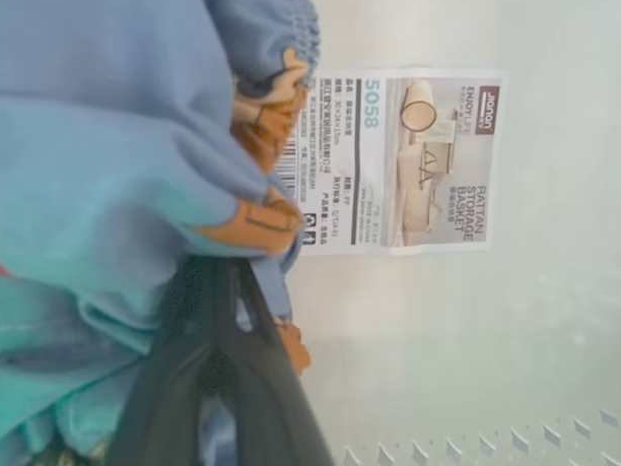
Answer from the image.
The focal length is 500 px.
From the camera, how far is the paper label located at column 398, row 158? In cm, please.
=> It's roughly 15.8 centimeters from the lens.
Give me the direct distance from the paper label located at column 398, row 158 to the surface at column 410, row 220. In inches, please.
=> 0.8 inches or so.
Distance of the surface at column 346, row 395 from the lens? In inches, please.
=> 6.9 inches, roughly.
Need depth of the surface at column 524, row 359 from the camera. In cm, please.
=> Maybe 18.6 centimeters.
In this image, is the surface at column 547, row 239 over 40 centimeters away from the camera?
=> no
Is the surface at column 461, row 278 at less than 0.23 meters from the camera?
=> yes
